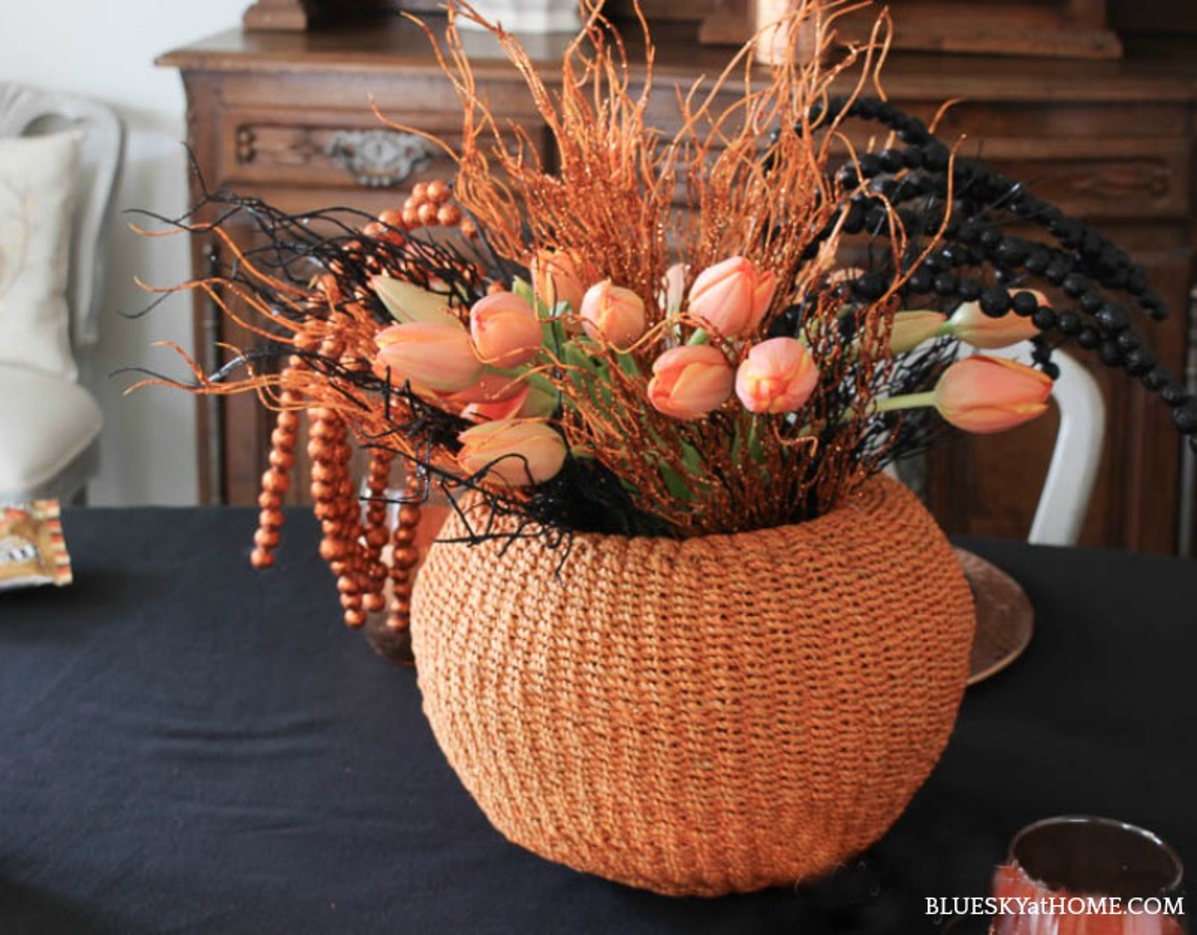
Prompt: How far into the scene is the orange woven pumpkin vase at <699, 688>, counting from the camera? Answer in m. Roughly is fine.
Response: 1.33 m

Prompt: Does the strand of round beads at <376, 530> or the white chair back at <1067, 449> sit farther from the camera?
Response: The white chair back

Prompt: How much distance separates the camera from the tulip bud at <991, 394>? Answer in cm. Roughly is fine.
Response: 136 cm

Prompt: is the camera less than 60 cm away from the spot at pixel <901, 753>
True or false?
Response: False

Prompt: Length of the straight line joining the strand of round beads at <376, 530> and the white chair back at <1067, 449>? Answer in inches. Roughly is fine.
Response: 31 in

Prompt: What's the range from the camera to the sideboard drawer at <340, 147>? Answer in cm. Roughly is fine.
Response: 291 cm

